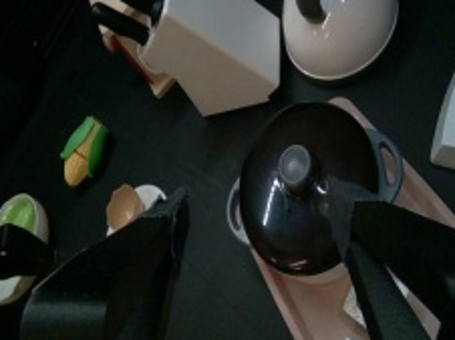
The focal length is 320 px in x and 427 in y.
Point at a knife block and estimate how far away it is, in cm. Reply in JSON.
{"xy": [218, 43], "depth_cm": 32.4}
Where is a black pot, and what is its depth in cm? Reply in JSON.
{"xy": [278, 206], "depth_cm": 25.4}
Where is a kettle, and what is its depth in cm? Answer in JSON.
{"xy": [341, 7], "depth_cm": 30.5}
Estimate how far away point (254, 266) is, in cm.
32.9
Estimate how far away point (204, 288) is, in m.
0.34
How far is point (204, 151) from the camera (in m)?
0.41
